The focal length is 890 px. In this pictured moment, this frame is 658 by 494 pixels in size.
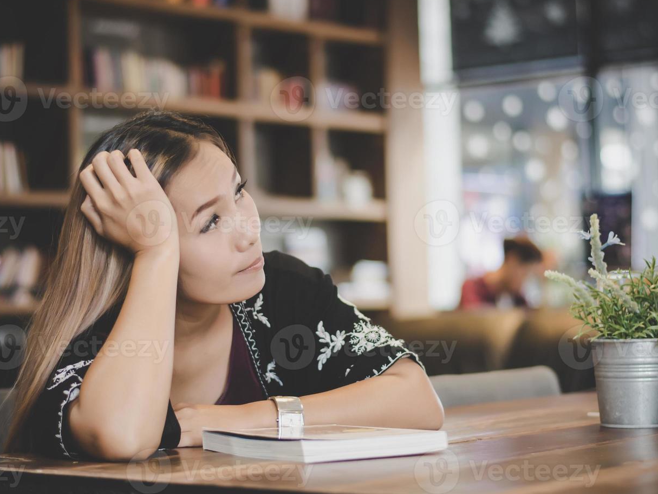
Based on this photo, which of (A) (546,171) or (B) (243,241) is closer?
(B) (243,241)

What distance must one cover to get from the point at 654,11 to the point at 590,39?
43 cm

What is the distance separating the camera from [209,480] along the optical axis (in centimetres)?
89

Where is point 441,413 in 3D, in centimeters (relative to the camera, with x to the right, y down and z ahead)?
(18, 27, 144)

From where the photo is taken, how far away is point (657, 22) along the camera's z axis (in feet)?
18.3

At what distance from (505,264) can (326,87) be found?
157 centimetres

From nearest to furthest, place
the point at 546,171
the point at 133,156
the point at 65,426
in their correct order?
the point at 65,426
the point at 133,156
the point at 546,171

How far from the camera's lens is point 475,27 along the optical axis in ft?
20.1

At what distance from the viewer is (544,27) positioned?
5901 millimetres

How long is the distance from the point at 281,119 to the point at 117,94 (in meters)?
1.03

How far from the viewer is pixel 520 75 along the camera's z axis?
6.00 metres

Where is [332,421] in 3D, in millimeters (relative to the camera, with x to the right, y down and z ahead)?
(5, 257, 1317)

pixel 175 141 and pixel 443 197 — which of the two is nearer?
pixel 175 141

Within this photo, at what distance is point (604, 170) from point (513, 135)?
3.69 ft

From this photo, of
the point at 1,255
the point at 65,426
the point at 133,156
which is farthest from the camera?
the point at 1,255

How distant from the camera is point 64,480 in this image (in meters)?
0.98

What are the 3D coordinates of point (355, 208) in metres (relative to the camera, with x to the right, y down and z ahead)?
(0.17, -0.24, 5.56)

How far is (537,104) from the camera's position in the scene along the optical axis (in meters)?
6.51

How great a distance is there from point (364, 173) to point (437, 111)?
3.13 ft

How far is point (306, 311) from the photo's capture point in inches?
64.8

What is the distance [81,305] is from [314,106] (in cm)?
422

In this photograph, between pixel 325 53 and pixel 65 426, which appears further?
pixel 325 53

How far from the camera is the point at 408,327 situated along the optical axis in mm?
3252
